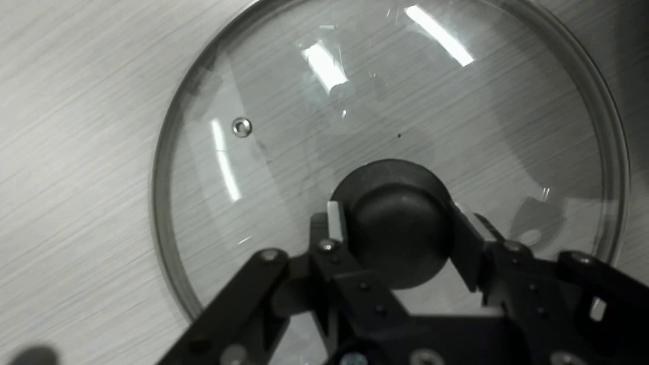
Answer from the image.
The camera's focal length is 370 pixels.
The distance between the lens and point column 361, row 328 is 8.5 cm.
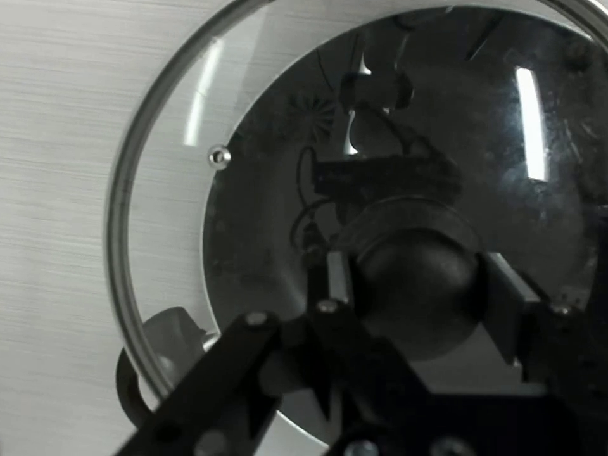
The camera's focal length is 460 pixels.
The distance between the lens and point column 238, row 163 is 20.1 cm.
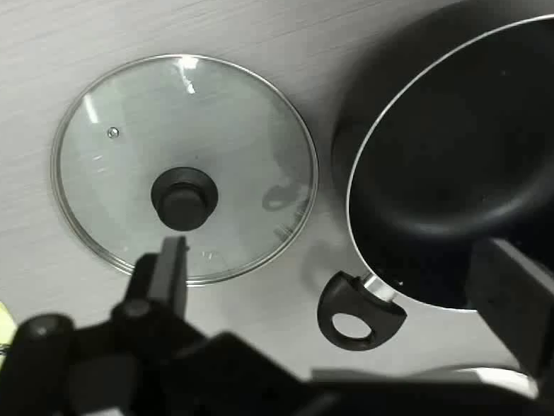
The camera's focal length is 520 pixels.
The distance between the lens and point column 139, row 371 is 11.1 cm.
